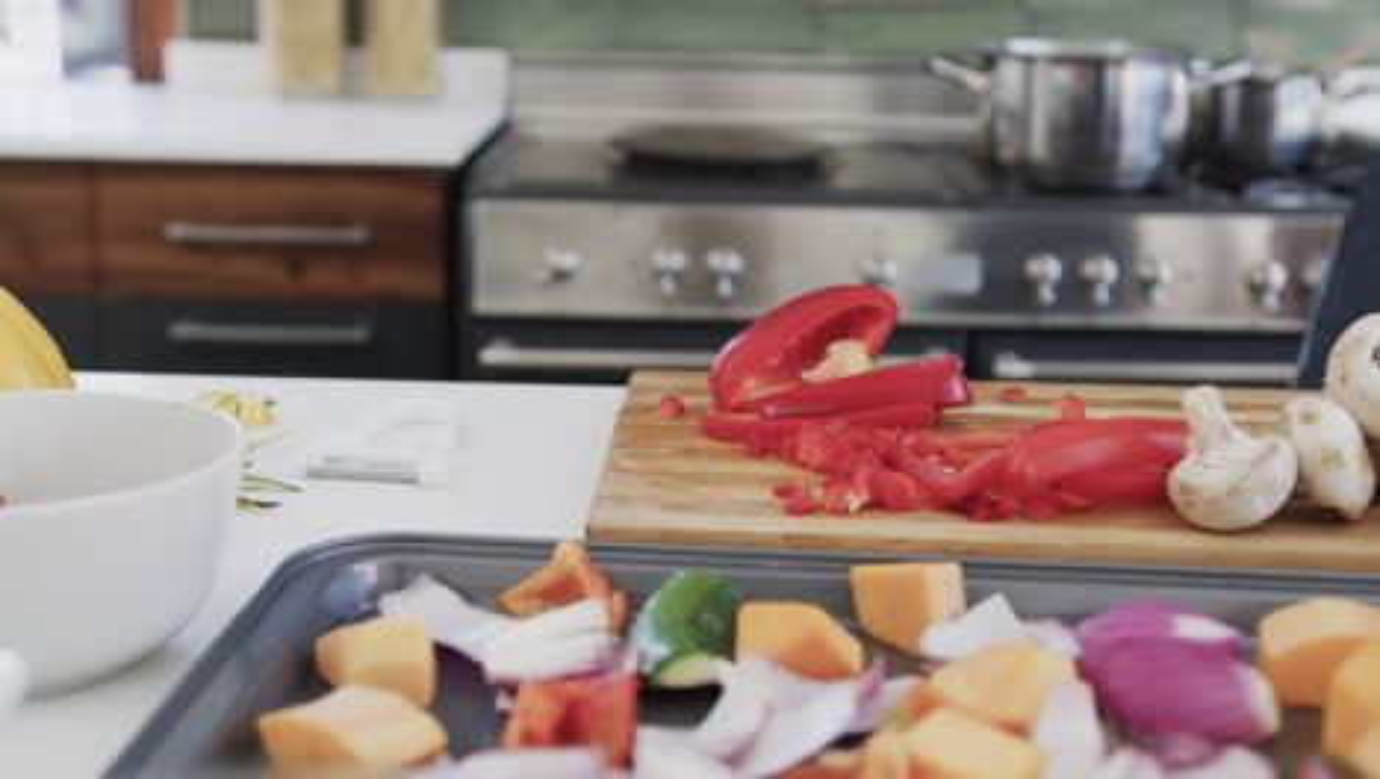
1. What depth does the camera see the sliced red bell pepper at pixel (871, 390) at, in mm? Roughly is fine. Digits only.
1046
2. Which lies at a shorter distance from the camera: the spot at pixel (340, 573) or the cubed orange squash at pixel (349, 733)?
cubed orange squash at pixel (349, 733)
3. What is the Euclidean distance between the spot at pixel (89, 423) and the white mushroom at pixel (1228, 470), in mm? Roughly is fine. Digits only.
398
4. How far from the camera would you say the spot at pixel (370, 570) is, in mm? Roughly is fine. Digits only.
863
